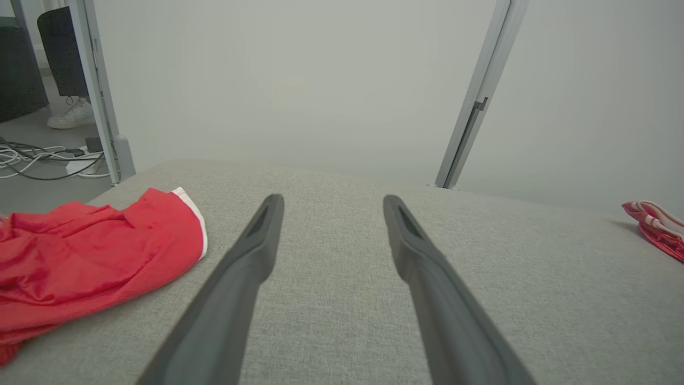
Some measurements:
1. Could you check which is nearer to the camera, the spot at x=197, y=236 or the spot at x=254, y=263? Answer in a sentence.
I'd say the spot at x=254, y=263.
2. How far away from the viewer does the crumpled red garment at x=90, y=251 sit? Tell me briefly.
About 0.222 m from the camera.
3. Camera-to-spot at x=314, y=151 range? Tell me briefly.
0.762 m, roughly.
